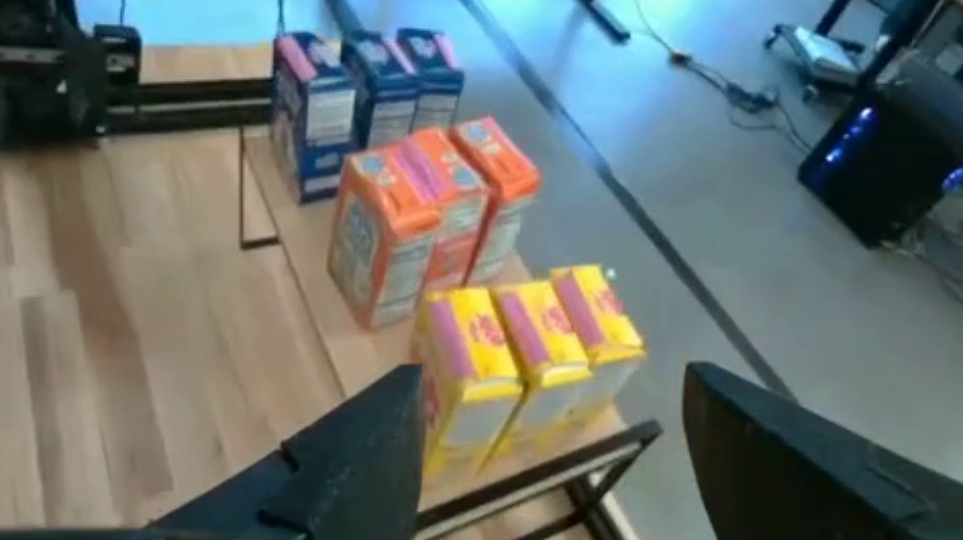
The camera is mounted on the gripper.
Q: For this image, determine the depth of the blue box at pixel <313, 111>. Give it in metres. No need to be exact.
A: About 0.51 m from the camera.
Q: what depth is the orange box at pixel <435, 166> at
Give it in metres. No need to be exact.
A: About 0.47 m from the camera.
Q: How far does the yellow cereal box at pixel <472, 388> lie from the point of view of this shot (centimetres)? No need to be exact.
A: About 36 cm from the camera.
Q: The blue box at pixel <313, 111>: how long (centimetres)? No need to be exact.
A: I'd say 13 cm.
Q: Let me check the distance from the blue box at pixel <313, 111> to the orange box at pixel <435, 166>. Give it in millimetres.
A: Close to 114 mm.
